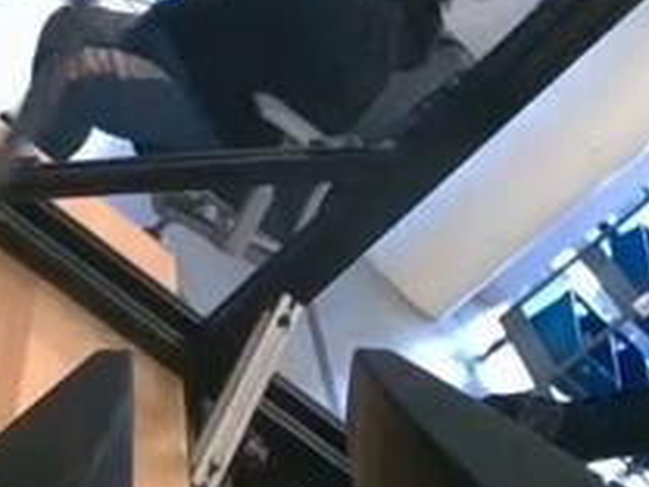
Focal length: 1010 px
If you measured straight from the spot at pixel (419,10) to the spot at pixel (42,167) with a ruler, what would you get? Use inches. 65.4 in
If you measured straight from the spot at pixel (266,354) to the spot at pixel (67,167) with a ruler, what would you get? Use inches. 7.7 in
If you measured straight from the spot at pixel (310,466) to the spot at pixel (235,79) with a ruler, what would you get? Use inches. 56.9 in
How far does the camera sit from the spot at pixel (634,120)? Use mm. 4656 mm
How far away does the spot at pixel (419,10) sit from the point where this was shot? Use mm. 2224 mm
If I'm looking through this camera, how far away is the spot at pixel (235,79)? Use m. 2.158 m
